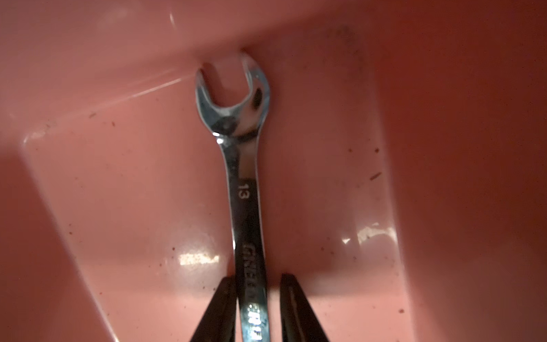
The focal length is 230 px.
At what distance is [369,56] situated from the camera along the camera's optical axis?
80mm

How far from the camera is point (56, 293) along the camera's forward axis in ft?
0.31

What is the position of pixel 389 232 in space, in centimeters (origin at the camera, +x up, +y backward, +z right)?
(-2.3, -9.8, 4.6)

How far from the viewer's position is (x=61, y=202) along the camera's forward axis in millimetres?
91

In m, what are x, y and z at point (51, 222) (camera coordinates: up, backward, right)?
(-0.021, -0.092, -0.095)

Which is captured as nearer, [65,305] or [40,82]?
[40,82]

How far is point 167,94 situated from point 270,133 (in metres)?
0.04

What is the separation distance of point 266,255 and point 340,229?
3.2cm

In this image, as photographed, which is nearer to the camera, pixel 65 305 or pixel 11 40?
pixel 11 40

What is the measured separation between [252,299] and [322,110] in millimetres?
74

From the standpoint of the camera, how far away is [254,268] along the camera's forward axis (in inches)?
3.65

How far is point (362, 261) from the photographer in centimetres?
10.1

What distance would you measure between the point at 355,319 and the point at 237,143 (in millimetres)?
90

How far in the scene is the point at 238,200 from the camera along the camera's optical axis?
88mm

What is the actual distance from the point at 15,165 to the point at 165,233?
62 mm

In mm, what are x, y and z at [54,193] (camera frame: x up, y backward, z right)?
(-9, -89, -91)

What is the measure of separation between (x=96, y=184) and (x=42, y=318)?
0.06 metres

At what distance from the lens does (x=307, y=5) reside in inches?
2.89

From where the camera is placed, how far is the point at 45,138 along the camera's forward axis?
0.269 ft

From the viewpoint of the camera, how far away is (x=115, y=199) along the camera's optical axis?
92mm
